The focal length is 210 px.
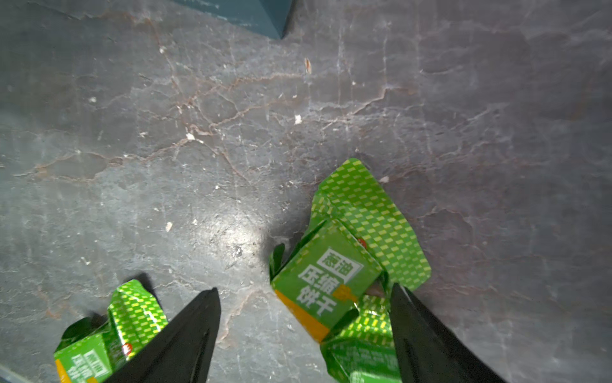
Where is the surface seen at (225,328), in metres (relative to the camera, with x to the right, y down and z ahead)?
(-0.048, 0.084, 0.135)

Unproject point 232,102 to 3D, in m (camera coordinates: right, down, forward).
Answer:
(-0.038, -0.043, 0.119)

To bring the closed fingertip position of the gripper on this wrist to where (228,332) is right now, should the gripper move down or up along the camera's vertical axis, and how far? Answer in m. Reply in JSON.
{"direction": "down", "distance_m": 0.035}

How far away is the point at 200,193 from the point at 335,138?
8.4 centimetres

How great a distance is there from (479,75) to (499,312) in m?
0.10

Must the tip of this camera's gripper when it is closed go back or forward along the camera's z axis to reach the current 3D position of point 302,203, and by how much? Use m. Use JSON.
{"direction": "forward", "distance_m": 0.022}

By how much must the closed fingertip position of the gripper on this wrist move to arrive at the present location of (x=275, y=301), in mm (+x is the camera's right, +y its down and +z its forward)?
(-16, 13, 31)

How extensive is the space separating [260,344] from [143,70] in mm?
169

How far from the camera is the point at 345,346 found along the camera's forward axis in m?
0.11

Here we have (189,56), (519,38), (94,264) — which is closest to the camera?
(519,38)

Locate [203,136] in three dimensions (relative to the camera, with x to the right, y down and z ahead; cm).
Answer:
(-5.7, -2.7, 12.4)

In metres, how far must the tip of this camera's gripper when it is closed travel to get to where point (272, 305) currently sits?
0.04

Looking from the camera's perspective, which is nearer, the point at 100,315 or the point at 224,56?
the point at 224,56

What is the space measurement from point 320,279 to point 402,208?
5.2cm

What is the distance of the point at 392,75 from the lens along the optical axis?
10.3cm

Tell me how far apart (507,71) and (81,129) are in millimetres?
240

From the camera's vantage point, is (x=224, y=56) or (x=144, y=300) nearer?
(x=224, y=56)

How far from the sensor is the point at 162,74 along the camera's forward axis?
0.12 meters

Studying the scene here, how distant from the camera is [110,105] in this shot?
13.4 cm

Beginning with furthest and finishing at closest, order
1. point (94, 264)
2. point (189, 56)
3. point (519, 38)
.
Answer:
point (94, 264)
point (189, 56)
point (519, 38)

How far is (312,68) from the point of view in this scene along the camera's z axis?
109mm

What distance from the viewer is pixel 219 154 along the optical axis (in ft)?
0.41

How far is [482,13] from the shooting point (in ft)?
0.31

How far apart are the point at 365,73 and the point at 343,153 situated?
37 mm

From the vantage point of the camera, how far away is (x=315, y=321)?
0.10 m

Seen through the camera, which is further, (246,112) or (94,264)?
(94,264)

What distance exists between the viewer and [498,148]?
3.84 inches
